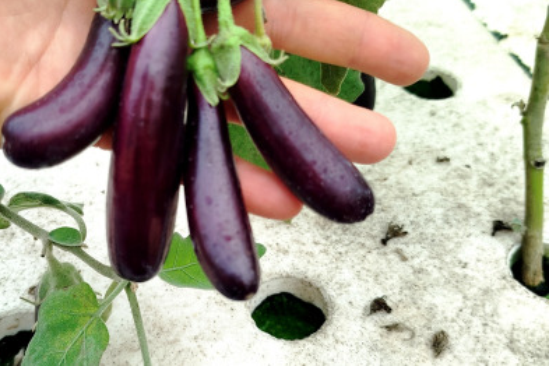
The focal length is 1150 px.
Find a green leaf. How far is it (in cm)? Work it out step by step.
Location: (187, 264)
Opposite edges: (161, 268), (264, 253)
Apparent span = sqrt((264 - 161)^2 + (268 - 253)^2) = 104 px
Real span ≈ 3.4 cm
Depth = focal length * real span / apparent span = 1150 * 3.4 / 104 = 37.6 cm
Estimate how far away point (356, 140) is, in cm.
36.5
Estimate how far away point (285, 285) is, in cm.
47.9
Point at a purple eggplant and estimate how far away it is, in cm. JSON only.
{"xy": [147, 150], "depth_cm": 30.3}
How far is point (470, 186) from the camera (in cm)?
50.9
